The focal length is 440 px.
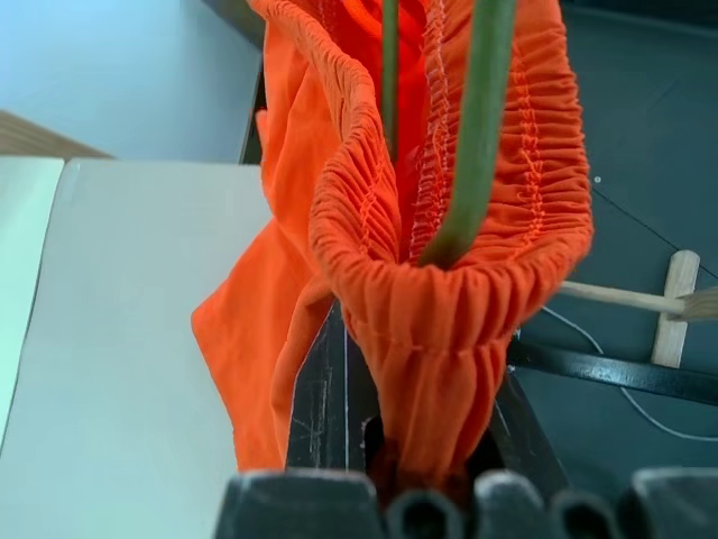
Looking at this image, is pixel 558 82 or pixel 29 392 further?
pixel 29 392

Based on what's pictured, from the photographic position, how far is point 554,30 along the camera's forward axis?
3.04 inches

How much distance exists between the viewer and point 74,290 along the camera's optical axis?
0.47 m

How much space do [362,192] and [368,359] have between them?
0.03 m

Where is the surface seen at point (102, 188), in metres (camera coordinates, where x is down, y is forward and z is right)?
(-0.089, 0.486, -0.277)

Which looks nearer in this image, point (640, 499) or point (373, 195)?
point (640, 499)

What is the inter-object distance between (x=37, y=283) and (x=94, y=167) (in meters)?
0.15

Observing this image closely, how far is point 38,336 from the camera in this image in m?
0.48

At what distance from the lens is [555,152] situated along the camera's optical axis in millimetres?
72

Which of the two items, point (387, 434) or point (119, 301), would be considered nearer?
point (387, 434)

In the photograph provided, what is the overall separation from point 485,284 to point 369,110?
36 mm

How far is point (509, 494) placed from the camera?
0.05 metres

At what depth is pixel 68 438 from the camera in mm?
438

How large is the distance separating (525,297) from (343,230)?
0.03 m

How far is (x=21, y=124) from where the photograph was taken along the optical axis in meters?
0.54

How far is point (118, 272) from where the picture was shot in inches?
17.74

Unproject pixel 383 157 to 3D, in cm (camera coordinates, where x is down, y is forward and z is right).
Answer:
(-1.8, 7.3, 0.5)

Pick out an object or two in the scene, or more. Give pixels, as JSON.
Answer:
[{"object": "wire hanger", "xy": [477, 135]}]
